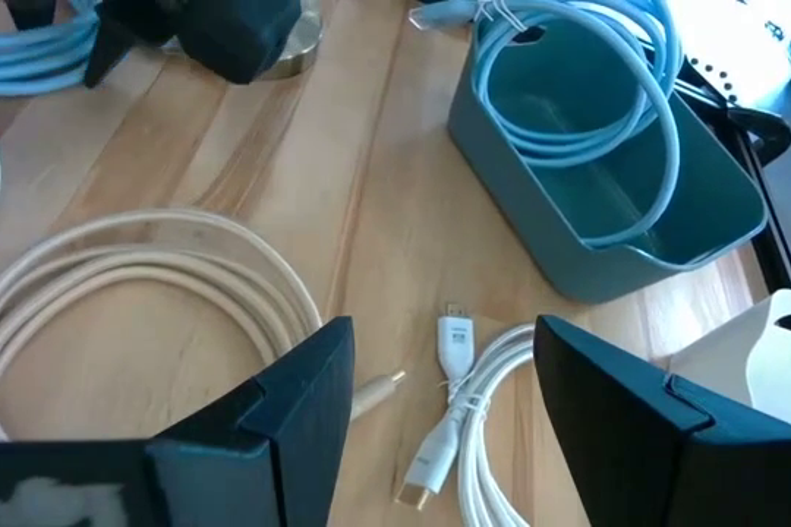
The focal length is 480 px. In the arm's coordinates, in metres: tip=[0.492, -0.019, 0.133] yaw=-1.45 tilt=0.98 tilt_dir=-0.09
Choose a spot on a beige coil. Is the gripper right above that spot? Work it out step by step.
Beige coil: at (120, 293)
Spot straight below the gripper: (343, 464)
Error right in the image ~ -0.113 m
Error up in the image ~ 0.068 m
Image right, in the arm's axes = (cos(yaw), sin(yaw)) = (cos(-1.45), sin(-1.45)) = (0.121, -0.993)
Image up, in the arm's axes = (-sin(yaw), cos(yaw)) = (0.993, 0.121)
Move = error right * image right + error up * image up = -0.113 * (0.121, -0.993) + 0.068 * (0.993, 0.121) = (0.054, 0.120) m
Goal = tip + move = (0.492, -0.019) + (0.054, 0.120) = (0.546, 0.101) m
Length of the move = sqrt(0.054**2 + 0.120**2) = 0.132 m
Lined up (within 0.02 m)? 0.132 >= 0.02, so no
